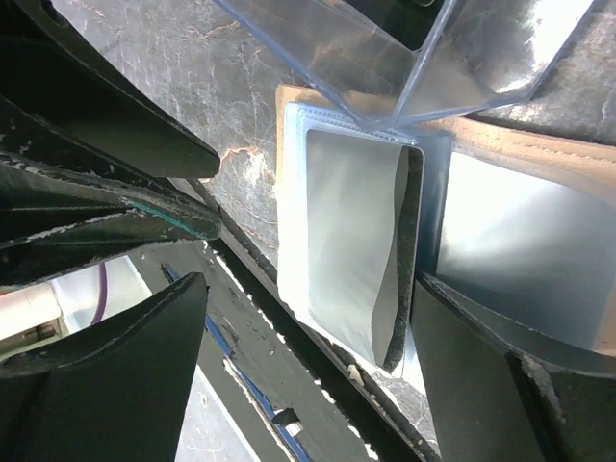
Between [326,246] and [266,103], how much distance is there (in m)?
0.076

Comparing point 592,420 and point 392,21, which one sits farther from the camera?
point 392,21

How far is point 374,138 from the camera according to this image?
143 millimetres

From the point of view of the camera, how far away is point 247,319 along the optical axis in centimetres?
26.0

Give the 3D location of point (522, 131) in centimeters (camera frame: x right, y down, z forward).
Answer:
(6.0, -2.8, 11.5)

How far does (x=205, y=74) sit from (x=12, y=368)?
0.640ft

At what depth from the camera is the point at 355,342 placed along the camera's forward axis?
0.172m

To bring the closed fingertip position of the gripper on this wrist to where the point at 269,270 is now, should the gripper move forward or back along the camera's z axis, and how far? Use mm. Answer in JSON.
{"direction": "forward", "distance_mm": 86}

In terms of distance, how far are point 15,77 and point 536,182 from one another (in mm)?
165

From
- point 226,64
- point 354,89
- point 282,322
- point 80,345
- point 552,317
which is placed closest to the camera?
point 80,345

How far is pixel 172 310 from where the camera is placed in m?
0.112

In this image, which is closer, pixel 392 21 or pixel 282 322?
pixel 392 21

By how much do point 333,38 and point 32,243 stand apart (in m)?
0.133

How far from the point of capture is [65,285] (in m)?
0.699

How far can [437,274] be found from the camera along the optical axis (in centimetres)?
14.8

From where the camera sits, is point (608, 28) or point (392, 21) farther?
point (392, 21)

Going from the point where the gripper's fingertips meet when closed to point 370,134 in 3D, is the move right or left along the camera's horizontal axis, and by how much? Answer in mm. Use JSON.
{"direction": "right", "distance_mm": 22}

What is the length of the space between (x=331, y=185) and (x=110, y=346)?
103 millimetres

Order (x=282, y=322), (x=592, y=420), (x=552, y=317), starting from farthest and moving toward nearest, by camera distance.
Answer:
(x=282, y=322), (x=552, y=317), (x=592, y=420)

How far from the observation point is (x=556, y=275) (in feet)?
0.387

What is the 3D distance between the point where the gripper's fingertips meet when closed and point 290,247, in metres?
0.049

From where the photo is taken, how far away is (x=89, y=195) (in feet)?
0.440

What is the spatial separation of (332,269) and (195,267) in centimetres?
15.3

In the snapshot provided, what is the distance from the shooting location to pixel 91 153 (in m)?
0.125

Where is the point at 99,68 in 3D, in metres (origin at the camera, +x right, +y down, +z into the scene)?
(-0.072, -0.056, 0.143)

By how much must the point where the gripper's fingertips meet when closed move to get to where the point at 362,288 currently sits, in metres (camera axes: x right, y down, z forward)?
(0.021, 0.004, 0.011)

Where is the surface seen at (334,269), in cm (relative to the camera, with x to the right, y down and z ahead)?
(1.1, 1.6, 17.1)
